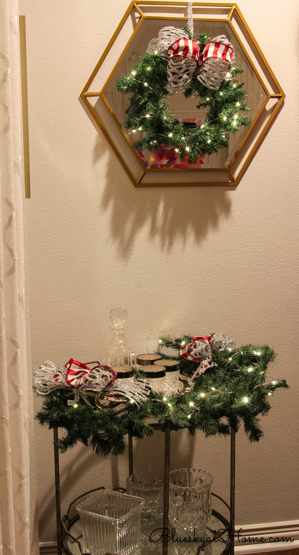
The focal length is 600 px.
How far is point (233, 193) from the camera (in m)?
2.035
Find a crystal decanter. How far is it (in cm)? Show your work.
Pixel: (119, 341)
Endpoints: (117, 306), (120, 365)
Size in pixels = √((120 - 117)² + (365 - 306)²) = 59 px
Actual size ≈ 18.4 cm
Distance = focal length · actual size / size in pixels = 600 · 18.4 / 59 = 187.1 cm
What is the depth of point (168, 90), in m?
1.890
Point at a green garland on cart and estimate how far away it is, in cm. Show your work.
Pixel: (177, 410)
Endpoints: (42, 424), (284, 379)
Size in pixels = √((284 - 42)² + (424 - 379)²) = 246 px
Actual size ≈ 64.4 cm
Distance = focal length · actual size / size in pixels = 600 · 64.4 / 246 = 157.1 cm
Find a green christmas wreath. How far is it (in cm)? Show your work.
Pixel: (163, 119)
Endpoints: (117, 89), (249, 122)
Size in pixels = √((249 - 117)² + (122 - 89)²) = 136 px
Actual size ≈ 42.8 cm
Distance = focal length · actual size / size in pixels = 600 · 42.8 / 136 = 188.8 cm
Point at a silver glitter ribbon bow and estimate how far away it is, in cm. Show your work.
Pixel: (91, 383)
Endpoints: (33, 377), (150, 389)
Size in pixels = √((150 - 33)² + (389 - 377)²) = 118 px
Actual size ≈ 31.7 cm
Distance = focal length · actual size / size in pixels = 600 · 31.7 / 118 = 161.2 cm
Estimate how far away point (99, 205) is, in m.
1.965
